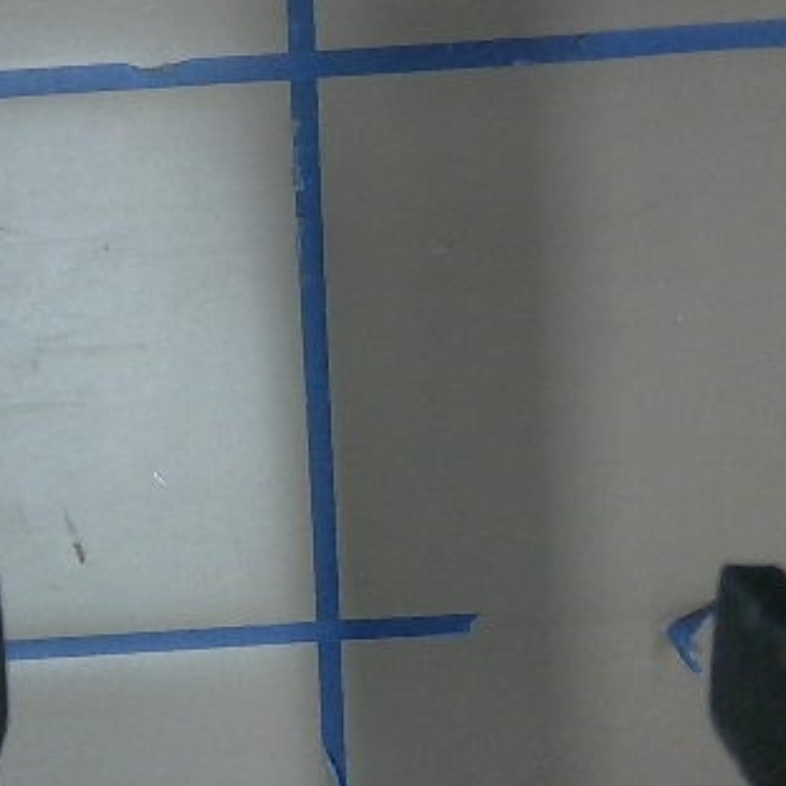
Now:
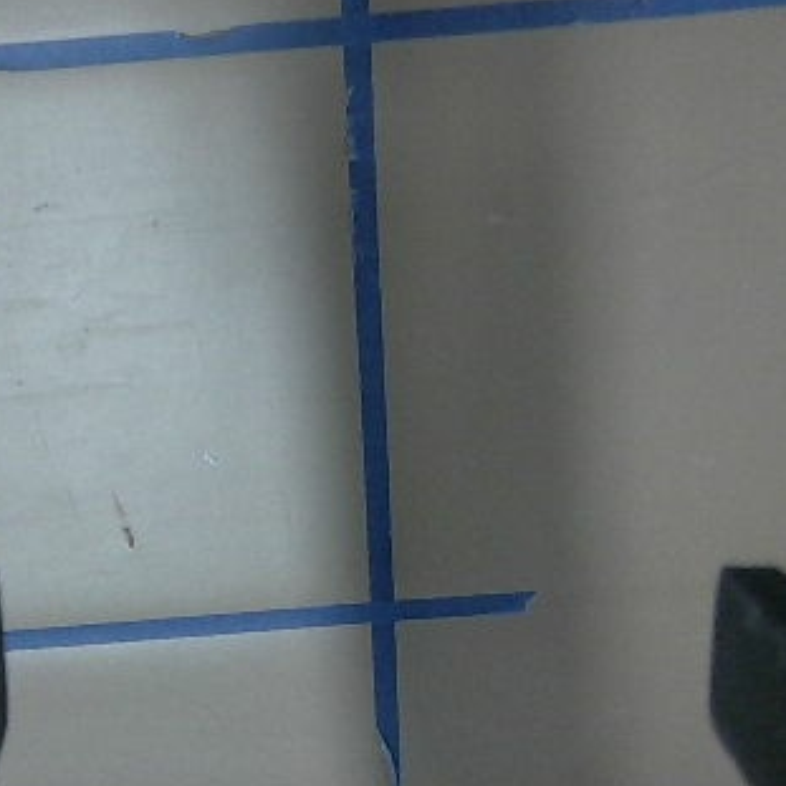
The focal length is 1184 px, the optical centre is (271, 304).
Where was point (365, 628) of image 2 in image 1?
[311, 646]
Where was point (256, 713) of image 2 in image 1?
[203, 731]
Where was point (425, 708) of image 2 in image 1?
[369, 729]
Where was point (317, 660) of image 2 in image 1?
[264, 678]
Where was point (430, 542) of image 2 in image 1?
[374, 564]
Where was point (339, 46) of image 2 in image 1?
[287, 81]
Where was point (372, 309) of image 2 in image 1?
[318, 335]
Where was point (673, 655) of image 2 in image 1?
[613, 680]
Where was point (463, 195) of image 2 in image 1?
[406, 226]
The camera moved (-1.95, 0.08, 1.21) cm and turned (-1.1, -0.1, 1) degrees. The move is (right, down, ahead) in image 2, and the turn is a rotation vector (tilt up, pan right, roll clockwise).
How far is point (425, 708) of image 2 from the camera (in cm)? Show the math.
In image 1: (369, 729)
Lens distortion: small
Corrected for the turn = (369, 729) rotated by (1.1, 0.1, -1) degrees = (378, 702)
Parallax in x = 378 - 425 = -47 px
Pixels from centre = 378 - 271 = 107 px
Depth = (focal length * move right - pixels from centre * move ahead) / parallax = (1184 * (-1.95) - 107 * 1.21) / (-47) = (-2308.8 - 129.47) / (-47) = -2438.27 / (-47) = 51.9 cm
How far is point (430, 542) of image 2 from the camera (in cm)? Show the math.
In image 1: (374, 564)
Lens distortion: small
Corrected for the turn = (374, 564) rotated by (1.1, 0.1, -1) degrees = (380, 538)
Parallax in x = 380 - 430 = -50 px
Pixels from centre = 380 - 271 = 109 px
Depth = (focal length * move right - pixels from centre * move ahead) / parallax = (1184 * (-1.95) - 109 * 1.21) / (-50) = (-2308.8 - 131.89) / (-50) = -2440.69 / (-50) = 48.8 cm
